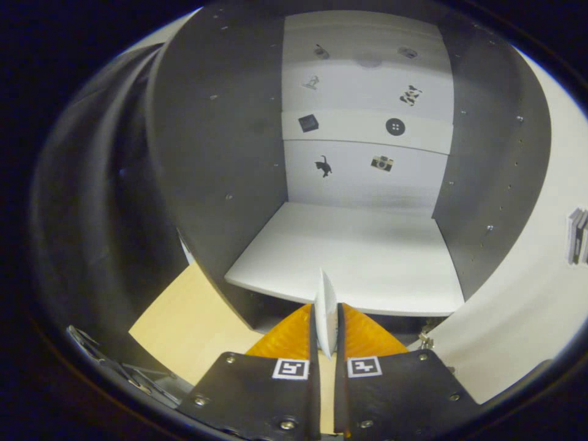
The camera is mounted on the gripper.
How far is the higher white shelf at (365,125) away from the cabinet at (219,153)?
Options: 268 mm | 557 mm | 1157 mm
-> 268 mm
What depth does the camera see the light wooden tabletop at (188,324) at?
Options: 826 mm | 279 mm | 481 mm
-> 481 mm
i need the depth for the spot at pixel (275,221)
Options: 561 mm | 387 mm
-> 387 mm
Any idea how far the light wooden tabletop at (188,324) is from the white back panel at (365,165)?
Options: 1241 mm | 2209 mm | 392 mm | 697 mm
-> 697 mm
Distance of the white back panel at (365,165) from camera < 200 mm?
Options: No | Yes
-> No
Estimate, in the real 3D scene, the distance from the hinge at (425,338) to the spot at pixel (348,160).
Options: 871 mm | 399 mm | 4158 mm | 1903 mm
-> 399 mm
